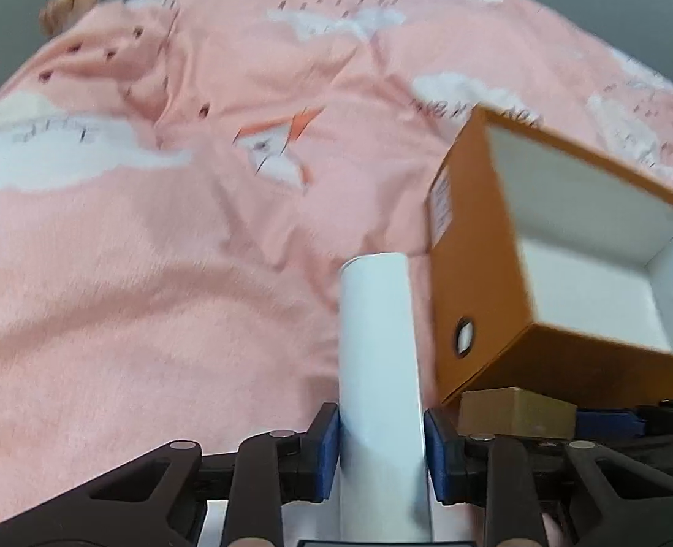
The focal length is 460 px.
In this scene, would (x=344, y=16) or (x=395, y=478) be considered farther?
(x=344, y=16)

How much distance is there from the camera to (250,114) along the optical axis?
0.441 metres

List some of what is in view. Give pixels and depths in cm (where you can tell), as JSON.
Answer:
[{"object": "gold box", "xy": [514, 409]}, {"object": "flat white box", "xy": [378, 340], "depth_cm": 13.4}, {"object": "open orange box", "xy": [587, 363], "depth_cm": 23.6}]

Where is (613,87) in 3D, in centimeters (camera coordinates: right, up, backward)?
(48.5, 34.8, -66.4)

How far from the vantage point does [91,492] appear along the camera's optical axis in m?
0.071

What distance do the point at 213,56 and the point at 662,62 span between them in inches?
84.87

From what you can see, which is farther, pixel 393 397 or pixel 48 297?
pixel 48 297

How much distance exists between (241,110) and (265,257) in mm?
229

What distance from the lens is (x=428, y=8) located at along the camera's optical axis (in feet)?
1.978

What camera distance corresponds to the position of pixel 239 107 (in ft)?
1.489

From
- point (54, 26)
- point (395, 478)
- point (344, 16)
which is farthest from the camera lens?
point (344, 16)

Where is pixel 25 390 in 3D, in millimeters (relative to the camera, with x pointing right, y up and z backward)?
(-121, -41, -142)

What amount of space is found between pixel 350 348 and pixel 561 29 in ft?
3.838

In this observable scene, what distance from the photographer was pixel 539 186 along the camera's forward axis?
1.313 feet

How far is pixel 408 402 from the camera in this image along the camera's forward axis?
0.127 metres

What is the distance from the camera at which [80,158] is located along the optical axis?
0.214m

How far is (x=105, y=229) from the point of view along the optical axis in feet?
0.612

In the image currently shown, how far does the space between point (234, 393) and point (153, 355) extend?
37 millimetres
